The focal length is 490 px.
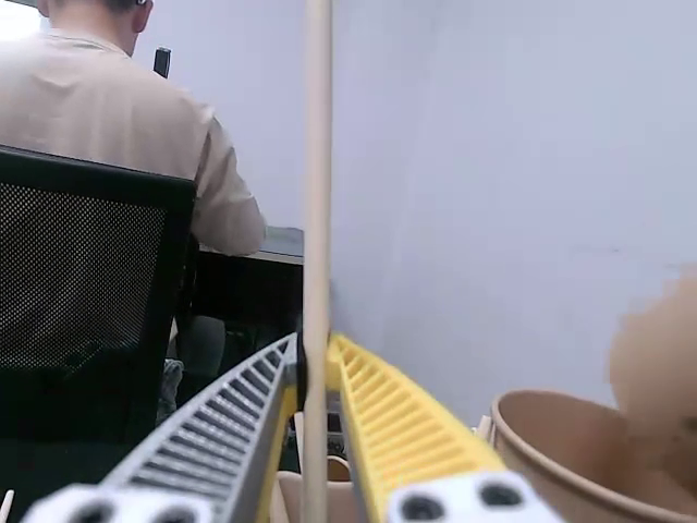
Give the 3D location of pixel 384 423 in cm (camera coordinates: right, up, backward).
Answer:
(0.9, -3.2, -9.5)

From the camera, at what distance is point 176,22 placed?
5.320ft

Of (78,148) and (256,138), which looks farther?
(256,138)

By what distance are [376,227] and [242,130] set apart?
572 millimetres

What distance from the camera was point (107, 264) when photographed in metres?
0.561

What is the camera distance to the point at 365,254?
166.7 cm

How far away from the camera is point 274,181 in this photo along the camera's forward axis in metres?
1.743

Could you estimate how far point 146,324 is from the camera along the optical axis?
1.988ft

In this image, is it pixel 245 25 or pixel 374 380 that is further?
pixel 245 25

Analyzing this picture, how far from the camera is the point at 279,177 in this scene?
174.3 cm

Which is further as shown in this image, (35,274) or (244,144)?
(244,144)

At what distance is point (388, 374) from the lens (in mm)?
108

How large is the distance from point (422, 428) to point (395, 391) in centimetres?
1.1

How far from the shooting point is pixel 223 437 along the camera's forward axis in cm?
9.0

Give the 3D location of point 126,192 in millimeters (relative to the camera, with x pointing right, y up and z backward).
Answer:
(-227, 68, -538)

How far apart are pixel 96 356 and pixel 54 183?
0.693 feet

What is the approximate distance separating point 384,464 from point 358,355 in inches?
1.35

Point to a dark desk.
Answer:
[268, 243]
